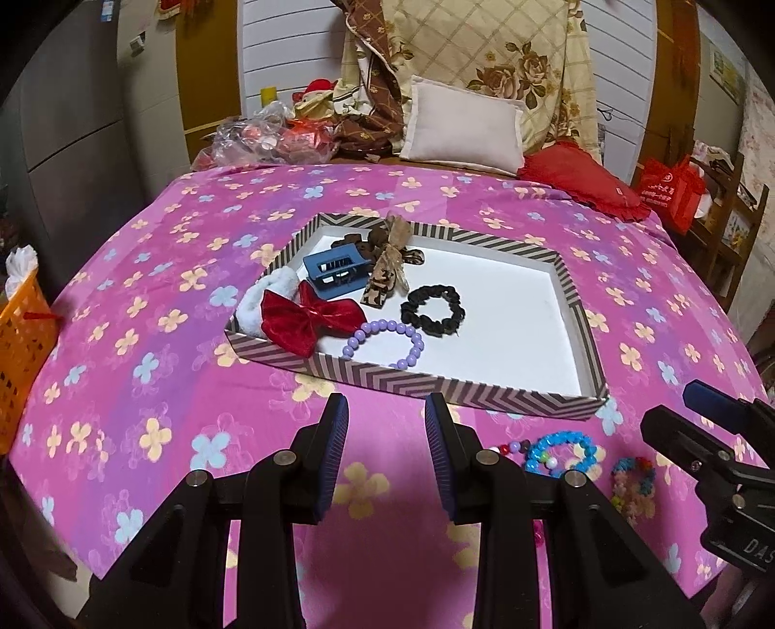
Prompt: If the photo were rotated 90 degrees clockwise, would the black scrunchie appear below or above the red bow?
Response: below

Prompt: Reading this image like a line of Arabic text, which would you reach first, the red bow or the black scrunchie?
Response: the black scrunchie

